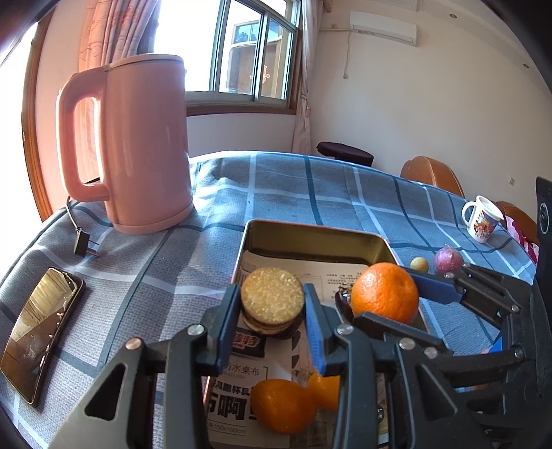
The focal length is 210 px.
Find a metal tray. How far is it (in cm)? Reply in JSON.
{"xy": [311, 235], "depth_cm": 21.8}
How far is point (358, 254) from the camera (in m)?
0.228
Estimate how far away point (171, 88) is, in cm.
18.8
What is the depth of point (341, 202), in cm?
35.1
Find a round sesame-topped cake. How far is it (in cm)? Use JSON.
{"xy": [273, 299], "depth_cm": 10.3}
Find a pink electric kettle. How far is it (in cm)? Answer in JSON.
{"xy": [138, 145], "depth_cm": 19.6}
